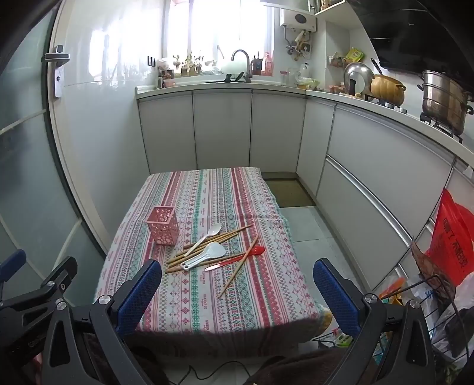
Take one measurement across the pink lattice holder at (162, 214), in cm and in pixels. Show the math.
Physical span ≈ 12.5 cm
Edges: (158, 205), (166, 245)
Span in pixels = sqrt((166 - 158)^2 + (245 - 205)^2) = 41 px
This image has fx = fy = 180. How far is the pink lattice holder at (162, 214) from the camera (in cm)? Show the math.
Distance = focal length * physical span / span in pixels = 180 * 12.5 / 41 = 54.9 cm
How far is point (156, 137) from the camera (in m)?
1.187
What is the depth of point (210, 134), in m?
1.232
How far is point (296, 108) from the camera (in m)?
1.153
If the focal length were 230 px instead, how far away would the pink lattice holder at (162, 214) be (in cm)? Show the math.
Distance = focal length * physical span / span in pixels = 230 * 12.5 / 41 = 70.1 cm
